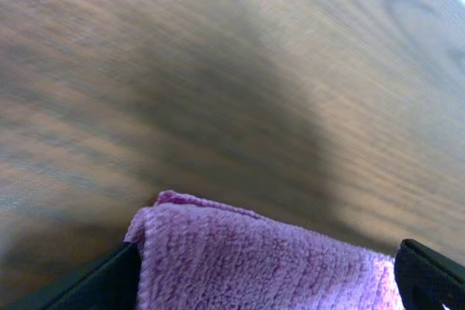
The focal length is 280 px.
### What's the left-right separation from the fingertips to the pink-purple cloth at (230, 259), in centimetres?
left 1.1 centimetres

